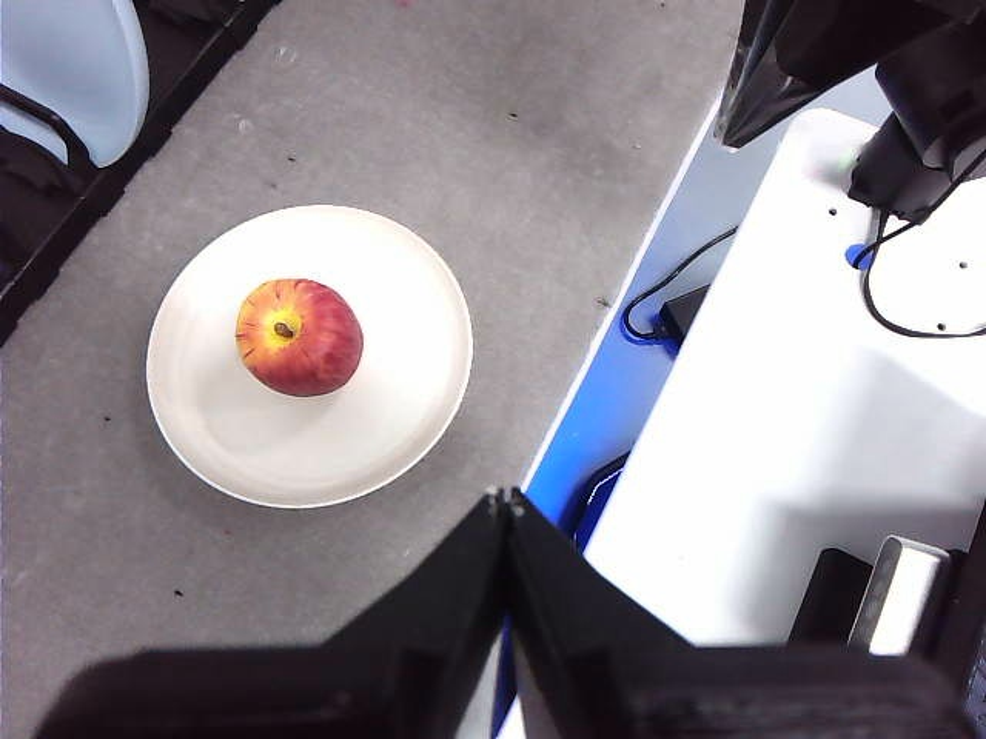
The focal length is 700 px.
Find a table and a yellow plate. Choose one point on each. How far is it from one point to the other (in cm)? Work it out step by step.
Table: at (509, 140), depth ≈ 51.5 cm
Yellow plate: at (392, 385), depth ≈ 45.1 cm
Offset in the image plane ≈ 19.4 cm
Depth offset = 51.5 − 45.1 = 6.4 cm
Straight-line distance = √(offset in the image plane² + depth offset²) = √(19.4² + 6.4²) = 20.4 cm
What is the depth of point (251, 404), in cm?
44.9
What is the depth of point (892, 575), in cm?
35.6
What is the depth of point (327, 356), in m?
0.408
